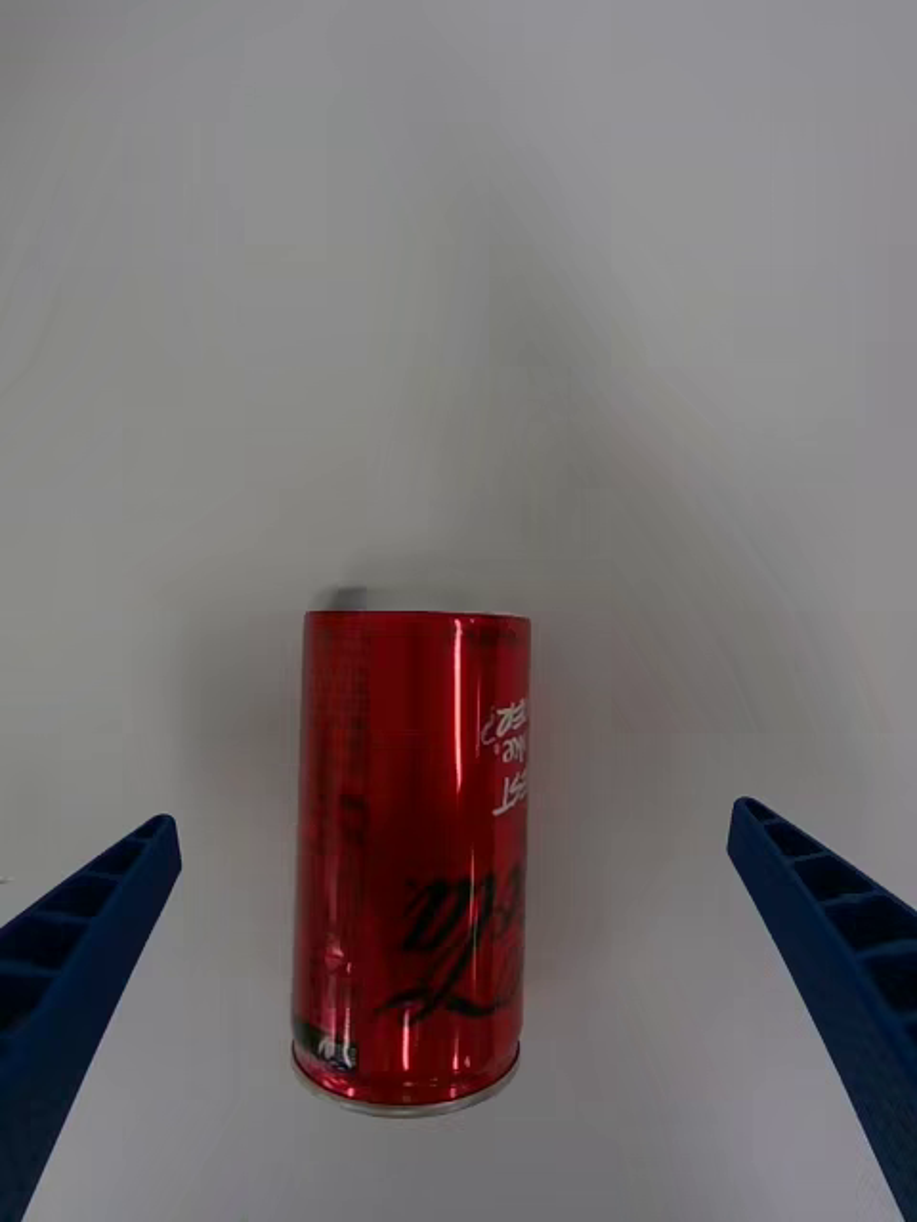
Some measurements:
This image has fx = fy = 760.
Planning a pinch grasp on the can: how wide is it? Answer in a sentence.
The can is roughly 48 millimeters across.

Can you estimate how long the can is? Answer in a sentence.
The estimate for the length of the can is 99 millimeters.

